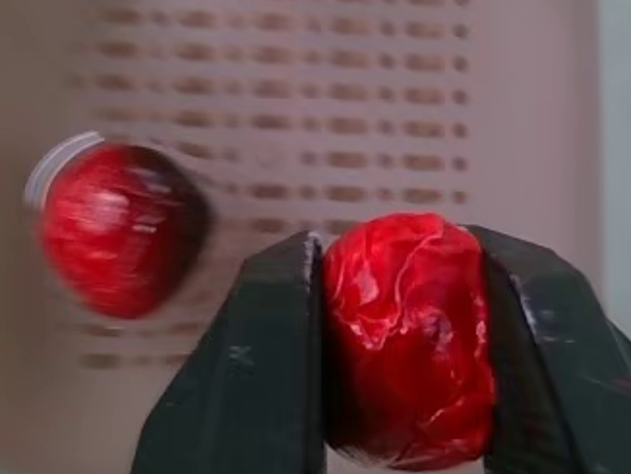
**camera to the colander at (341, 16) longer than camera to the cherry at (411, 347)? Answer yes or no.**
yes

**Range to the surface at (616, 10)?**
The surface at (616, 10) sits about 13.5 centimetres away.

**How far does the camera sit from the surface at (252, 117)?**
Its depth is about 16.2 centimetres.

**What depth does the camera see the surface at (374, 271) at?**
Around 8.0 centimetres.

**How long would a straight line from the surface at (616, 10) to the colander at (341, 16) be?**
It comes to 5.6 centimetres.

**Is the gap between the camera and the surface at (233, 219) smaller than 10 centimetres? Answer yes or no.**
no

